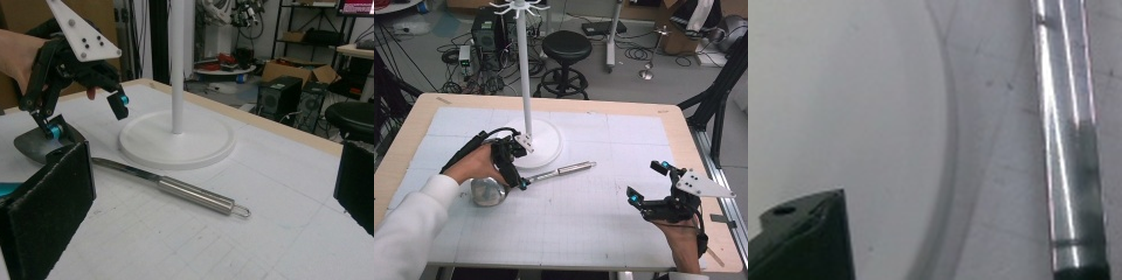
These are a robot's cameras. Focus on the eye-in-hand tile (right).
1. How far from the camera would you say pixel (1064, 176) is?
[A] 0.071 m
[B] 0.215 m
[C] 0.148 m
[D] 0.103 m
[C]
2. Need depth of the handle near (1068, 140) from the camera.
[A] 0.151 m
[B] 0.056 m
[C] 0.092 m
[A]
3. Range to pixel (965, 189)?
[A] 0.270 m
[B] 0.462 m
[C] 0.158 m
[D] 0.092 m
[C]
